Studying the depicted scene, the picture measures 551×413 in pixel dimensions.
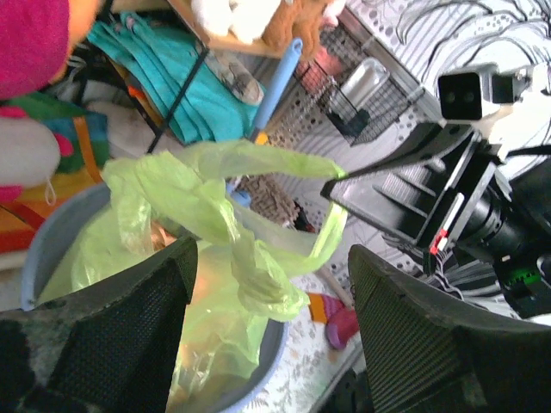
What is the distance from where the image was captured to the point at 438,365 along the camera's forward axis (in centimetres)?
6.8

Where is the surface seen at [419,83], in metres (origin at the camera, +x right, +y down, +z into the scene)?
(0.310, -0.277, 0.713)

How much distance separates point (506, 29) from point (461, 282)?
1.750 ft

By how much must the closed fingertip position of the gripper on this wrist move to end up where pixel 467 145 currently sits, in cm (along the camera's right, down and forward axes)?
(13.4, -6.1, 7.9)

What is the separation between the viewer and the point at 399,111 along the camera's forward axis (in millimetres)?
743

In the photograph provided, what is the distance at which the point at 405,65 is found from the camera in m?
0.73

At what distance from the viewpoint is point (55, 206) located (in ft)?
1.68

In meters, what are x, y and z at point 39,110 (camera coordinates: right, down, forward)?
(-0.401, -0.172, 0.560)

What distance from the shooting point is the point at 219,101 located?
1.822ft

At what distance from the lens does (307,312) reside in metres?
0.74

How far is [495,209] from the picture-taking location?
0.810 ft

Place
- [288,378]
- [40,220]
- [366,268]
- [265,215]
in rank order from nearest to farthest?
[366,268]
[40,220]
[288,378]
[265,215]

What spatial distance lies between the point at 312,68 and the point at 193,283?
625 millimetres

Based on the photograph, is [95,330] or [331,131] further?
[331,131]

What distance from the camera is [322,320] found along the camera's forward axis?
2.481 ft

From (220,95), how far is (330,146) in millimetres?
415

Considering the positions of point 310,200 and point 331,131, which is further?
point 310,200

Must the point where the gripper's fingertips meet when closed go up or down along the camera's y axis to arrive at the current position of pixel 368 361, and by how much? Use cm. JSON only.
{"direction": "down", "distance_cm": 3.8}

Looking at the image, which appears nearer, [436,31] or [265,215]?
[436,31]

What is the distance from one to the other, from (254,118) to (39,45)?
307 millimetres

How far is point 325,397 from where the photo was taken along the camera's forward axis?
2.156 feet

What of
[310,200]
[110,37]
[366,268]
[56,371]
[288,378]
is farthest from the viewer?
[310,200]

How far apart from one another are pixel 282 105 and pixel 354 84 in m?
0.33

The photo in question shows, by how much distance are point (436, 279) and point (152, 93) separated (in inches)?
29.24

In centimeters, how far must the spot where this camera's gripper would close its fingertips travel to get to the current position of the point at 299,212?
82.6

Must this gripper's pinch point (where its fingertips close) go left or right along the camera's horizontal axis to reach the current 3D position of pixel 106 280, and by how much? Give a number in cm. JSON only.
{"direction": "left", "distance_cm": 4.7}

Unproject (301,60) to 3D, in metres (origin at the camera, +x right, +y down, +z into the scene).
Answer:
(0.050, -0.287, 0.632)
